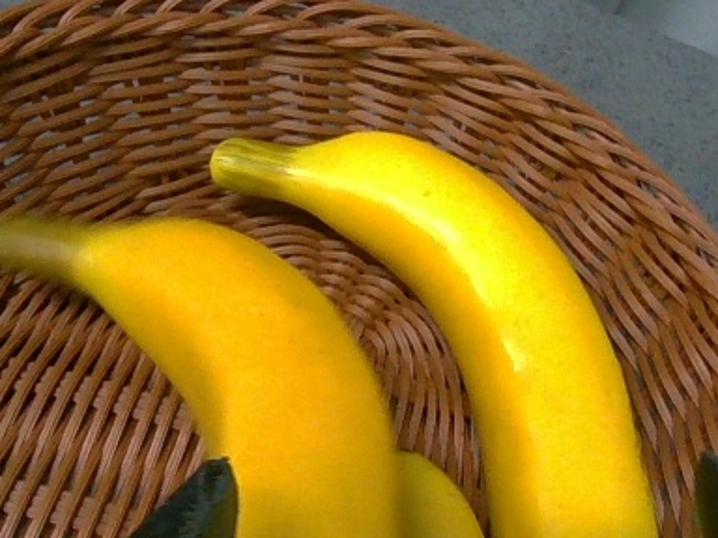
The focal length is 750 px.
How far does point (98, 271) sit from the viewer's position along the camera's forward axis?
0.176m

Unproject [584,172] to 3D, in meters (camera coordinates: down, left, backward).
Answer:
(-0.029, -0.068, -0.224)

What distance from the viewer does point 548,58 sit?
0.370 metres

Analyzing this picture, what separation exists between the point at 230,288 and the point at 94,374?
69mm

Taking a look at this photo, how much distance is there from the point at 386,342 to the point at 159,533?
0.500 feet

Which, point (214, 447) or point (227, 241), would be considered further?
point (227, 241)

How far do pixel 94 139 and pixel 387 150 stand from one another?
0.086m

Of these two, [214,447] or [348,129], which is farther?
[348,129]

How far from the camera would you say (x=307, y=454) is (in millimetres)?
128

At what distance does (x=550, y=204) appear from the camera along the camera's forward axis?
0.764 ft

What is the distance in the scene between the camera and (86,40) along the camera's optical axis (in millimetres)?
205

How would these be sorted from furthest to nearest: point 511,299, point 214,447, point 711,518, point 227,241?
1. point 511,299
2. point 227,241
3. point 214,447
4. point 711,518

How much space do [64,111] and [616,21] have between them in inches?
12.35

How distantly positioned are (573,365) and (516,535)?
4.6 centimetres

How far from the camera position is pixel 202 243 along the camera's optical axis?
16.9 centimetres

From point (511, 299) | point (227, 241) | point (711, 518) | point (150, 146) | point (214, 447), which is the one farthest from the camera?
point (150, 146)

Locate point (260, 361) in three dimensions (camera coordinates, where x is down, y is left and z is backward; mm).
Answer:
(18, 19, -141)

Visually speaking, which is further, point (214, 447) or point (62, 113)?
point (62, 113)

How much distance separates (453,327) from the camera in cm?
21.2

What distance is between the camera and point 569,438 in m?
0.177

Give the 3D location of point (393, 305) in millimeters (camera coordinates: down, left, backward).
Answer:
(12, -11, -235)

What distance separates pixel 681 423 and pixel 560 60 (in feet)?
0.740

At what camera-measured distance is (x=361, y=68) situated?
237 millimetres
